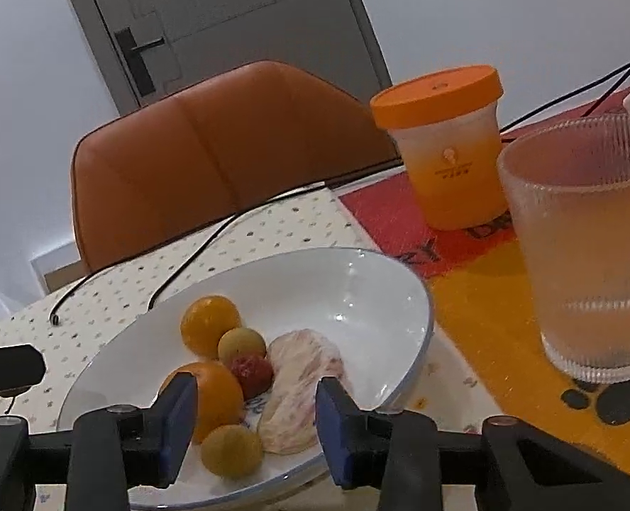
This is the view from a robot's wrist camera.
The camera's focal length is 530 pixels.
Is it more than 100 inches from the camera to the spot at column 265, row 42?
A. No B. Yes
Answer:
A.
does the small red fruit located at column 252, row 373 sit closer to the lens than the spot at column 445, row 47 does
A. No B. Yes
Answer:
B.
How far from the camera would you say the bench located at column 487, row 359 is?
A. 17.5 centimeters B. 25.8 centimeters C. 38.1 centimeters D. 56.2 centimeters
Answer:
B.
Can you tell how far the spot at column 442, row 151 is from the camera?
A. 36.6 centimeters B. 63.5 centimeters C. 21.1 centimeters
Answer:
A.
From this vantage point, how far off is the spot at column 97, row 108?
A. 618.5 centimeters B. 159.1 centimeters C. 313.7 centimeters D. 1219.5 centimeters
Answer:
B.
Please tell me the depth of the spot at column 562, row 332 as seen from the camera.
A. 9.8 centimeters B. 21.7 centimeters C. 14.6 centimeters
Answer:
B.
